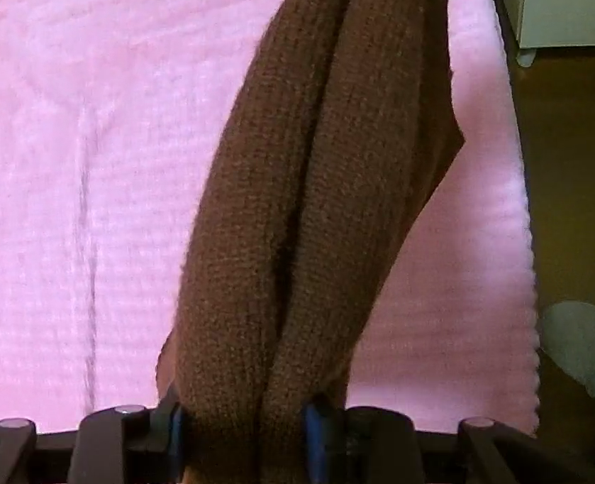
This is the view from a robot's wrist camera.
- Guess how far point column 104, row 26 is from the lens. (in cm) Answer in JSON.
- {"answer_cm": 69}
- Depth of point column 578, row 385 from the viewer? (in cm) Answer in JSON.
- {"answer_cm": 81}
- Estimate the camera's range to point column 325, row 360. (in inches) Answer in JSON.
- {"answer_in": 4}
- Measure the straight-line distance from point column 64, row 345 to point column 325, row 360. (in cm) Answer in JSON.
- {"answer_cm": 51}
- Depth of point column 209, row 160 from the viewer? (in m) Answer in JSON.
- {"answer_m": 0.56}
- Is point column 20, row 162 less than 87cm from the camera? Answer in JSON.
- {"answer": true}
